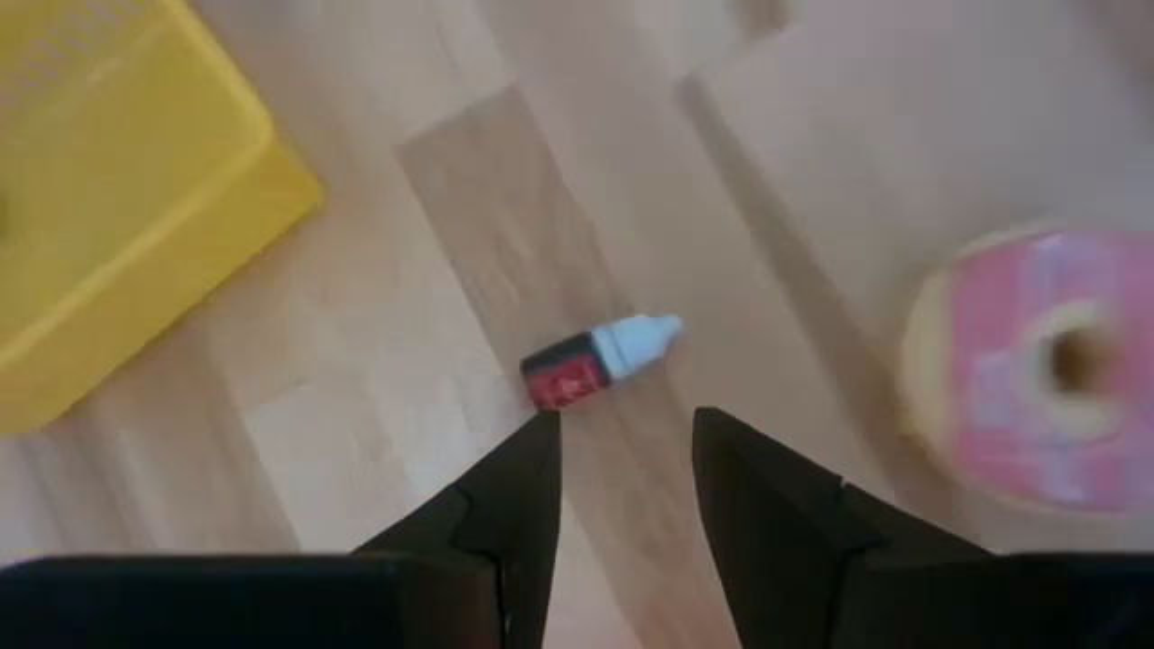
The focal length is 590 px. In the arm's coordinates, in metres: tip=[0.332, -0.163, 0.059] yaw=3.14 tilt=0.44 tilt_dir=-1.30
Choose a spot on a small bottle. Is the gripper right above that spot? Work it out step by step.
Small bottle: pixel (579, 366)
Spot straight below the gripper: (644, 409)
Gap right in the image ≈ -0.018 m
Gap up in the image ≈ 0.013 m
Image right, in the arm's axes = (cos(yaw), sin(yaw)) = (cos(3.14), sin(3.14)) = (-1.000, 0.002)
Image up, in the arm's axes = (-sin(yaw), cos(yaw)) = (-0.002, -1.000)
Move = gap right · image right + gap up · image up = -0.018 · (-1.000, 0.002) + 0.013 · (-0.002, -1.000) = (0.018, -0.013) m
Goal = tip + move = (0.332, -0.163) + (0.018, -0.013) = (0.350, -0.176) m
Distance to move = √(0.018² + (-0.013)²) = 0.022 m
Lined up (within 0.02 m)? 0.022 ≥ 0.02, so no
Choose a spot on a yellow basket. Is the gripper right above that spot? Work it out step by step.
Yellow basket: pixel (154, 181)
Spot straight below the gripper: (644, 409)
Gap right in the image ≈ -0.161 m
Gap up in the image ≈ 0.075 m
Image right, in the arm's axes = (cos(yaw), sin(yaw)) = (cos(3.14), sin(3.14)) = (-1.000, 0.002)
Image up, in the arm's axes = (-sin(yaw), cos(yaw)) = (-0.002, -1.000)
Move = gap right · image right + gap up · image up = -0.161 · (-1.000, 0.002) + 0.075 · (-0.002, -1.000) = (0.161, -0.075) m
Goal = tip + move = (0.332, -0.163) + (0.161, -0.075) = (0.493, -0.238) m
Distance to move = √(0.161² + (-0.075)²) = 0.178 m
Lined up (within 0.02 m)? 0.178 ≥ 0.02, so no
